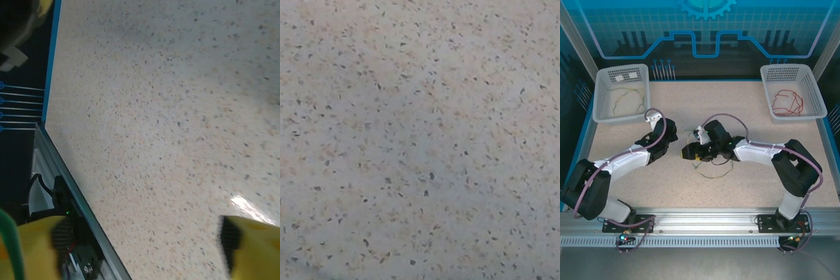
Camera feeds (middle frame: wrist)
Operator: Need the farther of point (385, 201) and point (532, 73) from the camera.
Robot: Point (532, 73) is the farther one.
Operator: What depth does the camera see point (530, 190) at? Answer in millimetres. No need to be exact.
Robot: Roughly 282 mm from the viewpoint.
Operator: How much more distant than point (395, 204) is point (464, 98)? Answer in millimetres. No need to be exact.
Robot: Close to 59 mm.
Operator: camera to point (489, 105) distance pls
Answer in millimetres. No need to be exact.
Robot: 303 mm from the camera.
